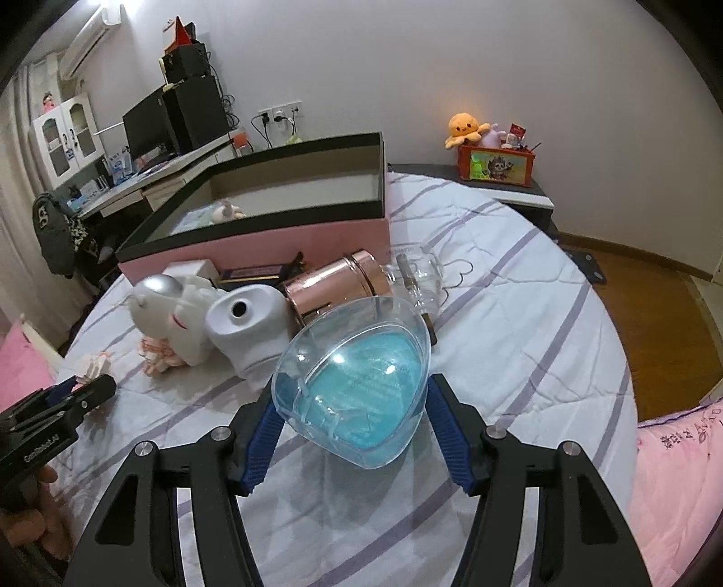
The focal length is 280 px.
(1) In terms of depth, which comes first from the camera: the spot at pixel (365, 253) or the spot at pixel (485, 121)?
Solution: the spot at pixel (365, 253)
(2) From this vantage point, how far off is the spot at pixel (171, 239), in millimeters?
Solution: about 195mm
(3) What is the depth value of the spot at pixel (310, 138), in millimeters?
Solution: about 1205mm
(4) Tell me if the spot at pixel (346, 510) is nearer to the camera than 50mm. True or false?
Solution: false
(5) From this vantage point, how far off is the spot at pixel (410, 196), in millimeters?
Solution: about 286mm
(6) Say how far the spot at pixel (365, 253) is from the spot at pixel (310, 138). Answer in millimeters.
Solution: about 1358mm
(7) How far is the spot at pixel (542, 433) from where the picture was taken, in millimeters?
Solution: about 106mm
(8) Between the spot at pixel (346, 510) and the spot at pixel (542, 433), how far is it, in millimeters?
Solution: about 101mm
